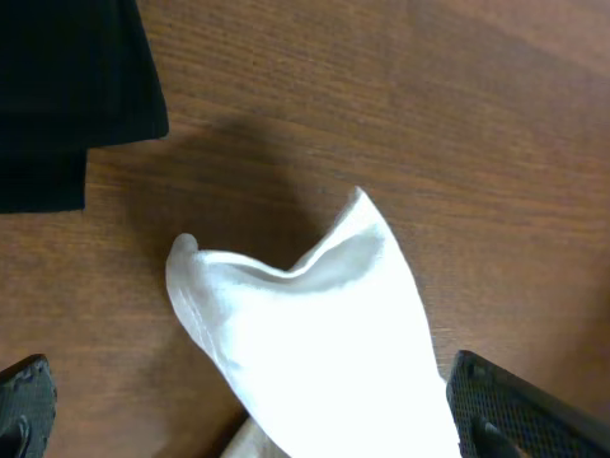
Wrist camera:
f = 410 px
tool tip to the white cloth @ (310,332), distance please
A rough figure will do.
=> 4 cm
